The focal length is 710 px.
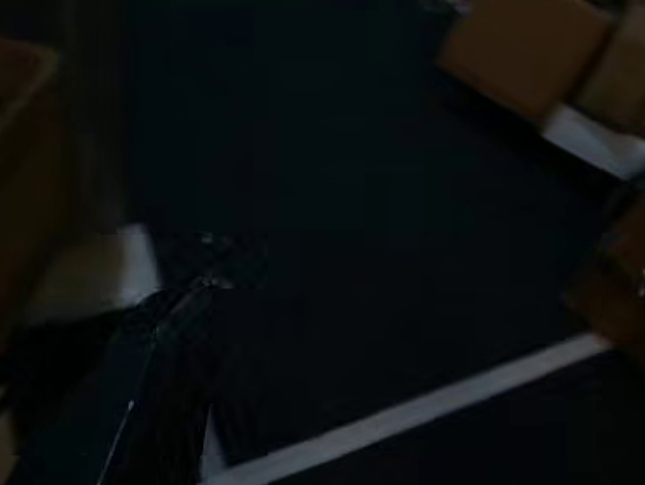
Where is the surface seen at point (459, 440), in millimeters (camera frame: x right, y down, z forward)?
(178, 254, 918)

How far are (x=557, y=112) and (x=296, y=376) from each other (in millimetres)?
688

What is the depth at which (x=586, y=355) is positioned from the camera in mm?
1034

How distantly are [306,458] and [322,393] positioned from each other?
0.284 feet

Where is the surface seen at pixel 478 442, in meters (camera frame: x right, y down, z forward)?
(0.204, 0.257, 0.921)

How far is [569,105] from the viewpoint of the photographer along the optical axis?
1.251 meters

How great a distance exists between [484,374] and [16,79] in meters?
0.720

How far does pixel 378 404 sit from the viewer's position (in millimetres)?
932

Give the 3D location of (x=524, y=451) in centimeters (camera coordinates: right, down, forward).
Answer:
(26.3, 27.0, 92.1)

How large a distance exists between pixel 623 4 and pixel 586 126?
22.9 centimetres

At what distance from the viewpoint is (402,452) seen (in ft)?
2.944

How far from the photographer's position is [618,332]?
1035 millimetres

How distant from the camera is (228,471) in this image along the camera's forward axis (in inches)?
33.62

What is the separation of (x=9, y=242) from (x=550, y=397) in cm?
75.7

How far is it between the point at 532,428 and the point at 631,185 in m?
0.378

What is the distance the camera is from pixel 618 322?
1028 millimetres

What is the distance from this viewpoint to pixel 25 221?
47.7 centimetres

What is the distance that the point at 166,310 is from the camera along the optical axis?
9.7cm
